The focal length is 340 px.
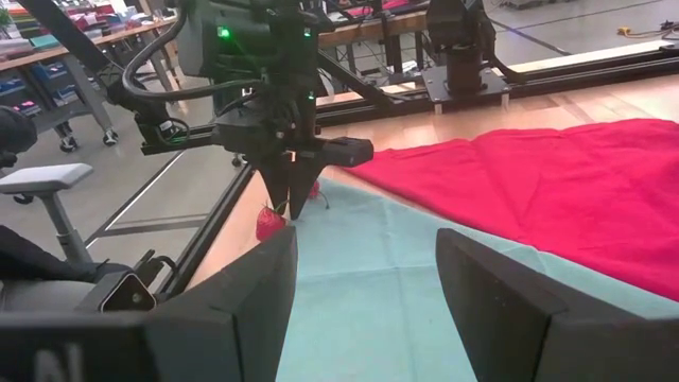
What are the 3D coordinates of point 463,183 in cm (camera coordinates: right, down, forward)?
(14.2, -0.6, 39.0)

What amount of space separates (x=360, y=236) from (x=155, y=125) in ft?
1.74

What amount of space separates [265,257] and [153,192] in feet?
9.16

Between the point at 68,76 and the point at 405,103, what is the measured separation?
4.19 metres

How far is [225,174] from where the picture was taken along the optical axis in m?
2.55

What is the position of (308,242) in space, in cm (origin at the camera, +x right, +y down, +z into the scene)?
(-3.1, 5.6, 36.0)

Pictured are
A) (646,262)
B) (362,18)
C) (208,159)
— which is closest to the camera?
(646,262)

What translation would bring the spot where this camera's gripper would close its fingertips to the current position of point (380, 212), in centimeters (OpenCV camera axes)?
(3.6, 0.8, 26.6)

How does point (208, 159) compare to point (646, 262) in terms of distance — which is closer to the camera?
point (646, 262)

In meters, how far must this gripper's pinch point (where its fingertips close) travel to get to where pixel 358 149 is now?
0.22

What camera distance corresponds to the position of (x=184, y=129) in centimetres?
71.3

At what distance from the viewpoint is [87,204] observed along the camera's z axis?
2582mm

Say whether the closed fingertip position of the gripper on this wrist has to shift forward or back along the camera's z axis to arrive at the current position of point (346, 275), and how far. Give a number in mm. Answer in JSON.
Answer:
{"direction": "forward", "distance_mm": 200}

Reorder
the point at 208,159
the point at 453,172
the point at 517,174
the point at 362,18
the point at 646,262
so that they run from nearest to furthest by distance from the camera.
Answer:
the point at 646,262 < the point at 517,174 < the point at 453,172 < the point at 362,18 < the point at 208,159

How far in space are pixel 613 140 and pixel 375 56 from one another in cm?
332.1

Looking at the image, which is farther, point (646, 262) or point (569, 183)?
point (569, 183)

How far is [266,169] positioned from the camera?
0.35m

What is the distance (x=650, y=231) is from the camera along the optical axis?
0.915 ft

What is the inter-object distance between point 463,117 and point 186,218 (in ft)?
6.37

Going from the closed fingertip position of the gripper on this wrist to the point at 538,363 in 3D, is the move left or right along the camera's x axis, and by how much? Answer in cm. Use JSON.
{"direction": "right", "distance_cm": 2.6}

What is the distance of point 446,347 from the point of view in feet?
0.76

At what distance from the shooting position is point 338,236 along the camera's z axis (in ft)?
1.18

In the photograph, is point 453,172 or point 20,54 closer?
point 453,172

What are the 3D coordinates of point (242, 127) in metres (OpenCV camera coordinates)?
(-0.084, -0.054, 0.304)

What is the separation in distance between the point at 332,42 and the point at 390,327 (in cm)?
177.1

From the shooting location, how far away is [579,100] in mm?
518

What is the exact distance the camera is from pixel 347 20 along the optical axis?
1801mm
